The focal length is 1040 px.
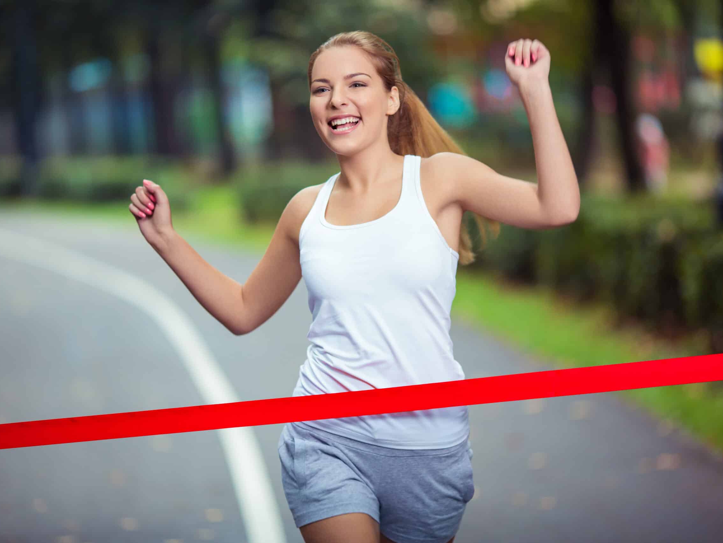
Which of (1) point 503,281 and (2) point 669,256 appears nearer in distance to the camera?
(2) point 669,256

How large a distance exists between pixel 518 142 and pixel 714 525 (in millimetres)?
31169

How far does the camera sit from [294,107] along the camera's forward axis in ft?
97.2

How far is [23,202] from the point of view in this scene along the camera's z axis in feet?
85.6

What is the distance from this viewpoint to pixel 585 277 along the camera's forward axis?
37.2 ft

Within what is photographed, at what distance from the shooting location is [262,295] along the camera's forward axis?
9.94 ft

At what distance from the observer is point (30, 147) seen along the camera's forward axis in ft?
78.4

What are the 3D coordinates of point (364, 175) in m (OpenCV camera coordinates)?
(0.01, -0.26, 2.82)

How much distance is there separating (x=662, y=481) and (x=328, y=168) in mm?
19086

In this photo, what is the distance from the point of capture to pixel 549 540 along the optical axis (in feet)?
16.3

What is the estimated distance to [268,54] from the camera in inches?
1136

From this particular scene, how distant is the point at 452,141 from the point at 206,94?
157 ft

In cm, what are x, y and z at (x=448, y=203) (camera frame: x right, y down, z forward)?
(23, -18, 274)

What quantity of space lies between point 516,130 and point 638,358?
90.5ft

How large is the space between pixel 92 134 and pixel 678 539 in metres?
29.3

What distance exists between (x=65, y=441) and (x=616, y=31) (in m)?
14.7

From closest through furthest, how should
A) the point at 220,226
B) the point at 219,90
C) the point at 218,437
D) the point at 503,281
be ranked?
the point at 218,437, the point at 503,281, the point at 220,226, the point at 219,90

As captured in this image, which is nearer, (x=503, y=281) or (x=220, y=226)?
(x=503, y=281)

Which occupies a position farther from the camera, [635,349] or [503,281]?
[503,281]

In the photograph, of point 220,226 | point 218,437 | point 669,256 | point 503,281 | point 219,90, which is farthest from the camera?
point 219,90

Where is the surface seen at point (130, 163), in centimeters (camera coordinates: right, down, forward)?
(-698, -328, 3154)

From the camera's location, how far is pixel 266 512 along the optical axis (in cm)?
558

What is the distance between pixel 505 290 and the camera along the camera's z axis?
13.4 m
